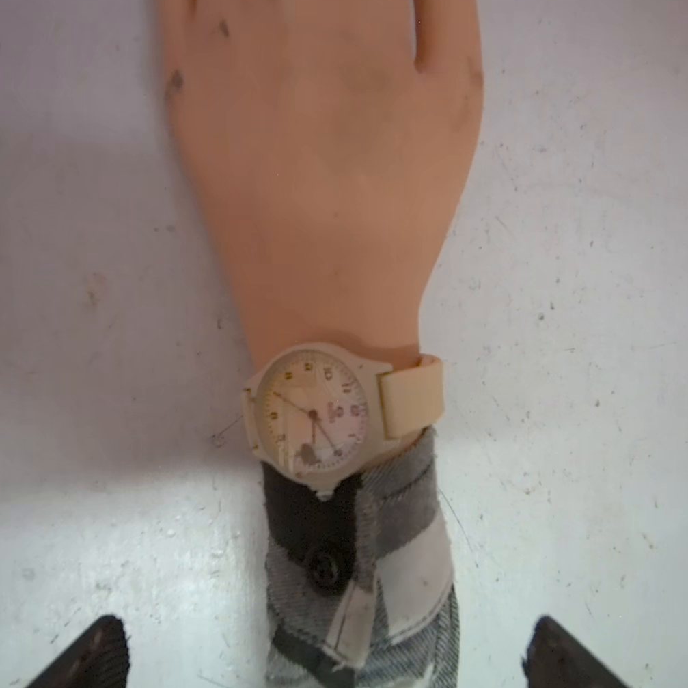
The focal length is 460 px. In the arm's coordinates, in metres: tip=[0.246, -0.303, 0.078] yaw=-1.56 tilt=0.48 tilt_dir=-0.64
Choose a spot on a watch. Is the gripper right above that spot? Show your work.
Watch: at (311, 415)
Going straight down, the gripper lands at: (289, 586)
Gap right in the image ≈ 0.004 m
Gap up in the image ≈ 0.041 m
Image right, in the arm's axes = (cos(yaw), sin(yaw)) = (cos(-1.56), sin(-1.56)) = (0.011, -1.000)
Image up, in the arm's axes = (-sin(yaw), cos(yaw)) = (1.000, 0.011)
Move = gap right · image right + gap up · image up = 0.004 · (0.011, -1.000) + 0.041 · (1.000, 0.011) = (0.041, -0.004) m
Goal = tip + move = (0.246, -0.303) + (0.041, -0.004) = (0.287, -0.307) m
Distance to move = √(0.041² + (-0.004)²) = 0.041 m
Lined up (within 0.02 m)? 0.041 ≥ 0.02, so no
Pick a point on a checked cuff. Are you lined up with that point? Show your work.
Checked cuff: at (372, 540)
Going straight down, the gripper lands at: (289, 586)
Gap right in the image ≈ 0.019 m
Gap up in the image ≈ 0.013 m
Image right, in the arm's axes = (cos(yaw), sin(yaw)) = (cos(-1.56), sin(-1.56)) = (0.011, -1.000)
Image up, in the arm's axes = (-sin(yaw), cos(yaw)) = (1.000, 0.011)
Move = gap right · image right + gap up · image up = 0.019 · (0.011, -1.000) + 0.013 · (1.000, 0.011) = (0.013, -0.019) m
Goal = tip + move = (0.246, -0.303) + (0.013, -0.019) = (0.259, -0.322) m
Distance to move = √(0.013² + (-0.019)²) = 0.023 m
Lined up (within 0.02 m)? 0.023 ≥ 0.02, so no
